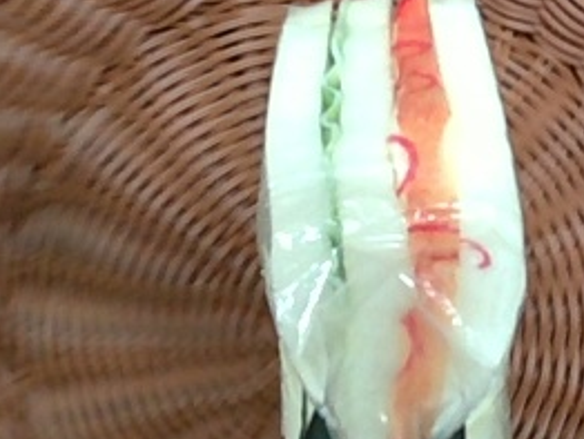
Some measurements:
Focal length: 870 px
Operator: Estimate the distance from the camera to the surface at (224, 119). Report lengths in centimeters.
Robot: Maybe 28.5 centimeters.
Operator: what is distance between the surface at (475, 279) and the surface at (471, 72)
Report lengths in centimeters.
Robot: Around 4.2 centimeters.
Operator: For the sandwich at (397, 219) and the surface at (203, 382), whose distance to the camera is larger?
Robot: The surface at (203, 382) is deeper.
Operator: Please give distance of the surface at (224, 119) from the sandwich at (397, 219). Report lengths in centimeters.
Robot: Looks like 14.4 centimeters.
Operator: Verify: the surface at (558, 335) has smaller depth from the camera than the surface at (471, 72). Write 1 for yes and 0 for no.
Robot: 0
